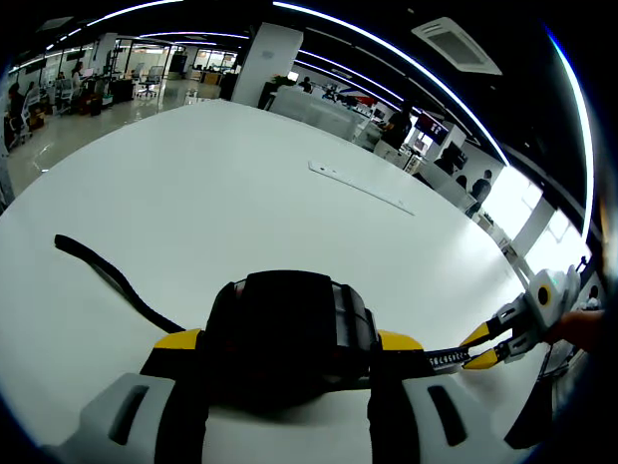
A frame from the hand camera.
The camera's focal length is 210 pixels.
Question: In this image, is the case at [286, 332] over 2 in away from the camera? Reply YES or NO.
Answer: YES.

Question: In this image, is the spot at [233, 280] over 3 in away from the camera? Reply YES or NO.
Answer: YES.

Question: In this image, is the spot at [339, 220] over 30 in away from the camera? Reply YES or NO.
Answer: NO.

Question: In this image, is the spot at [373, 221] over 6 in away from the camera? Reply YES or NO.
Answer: YES.

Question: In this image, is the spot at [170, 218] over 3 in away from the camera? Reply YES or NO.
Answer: YES.

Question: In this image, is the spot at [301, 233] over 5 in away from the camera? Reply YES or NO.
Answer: YES.

